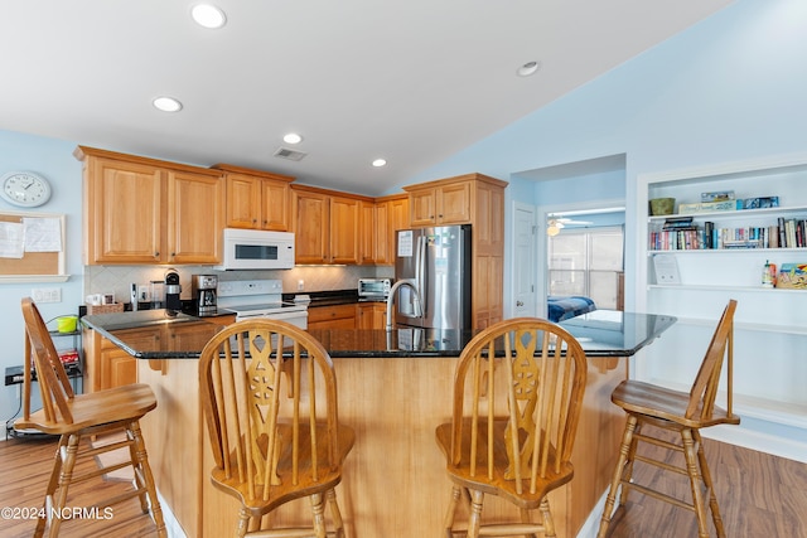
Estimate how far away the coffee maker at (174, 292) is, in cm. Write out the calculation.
Endpoints: (172, 270), (173, 314)
Actual size ~ 40.4 cm
Size in the image = sqrt((173 - 172)**2 + (314 - 270)**2) = 44 px
Focal length ~ 400 px
Distance = focal length * actual size / size in the image = 400 * 40.4 / 44 = 367.3 cm
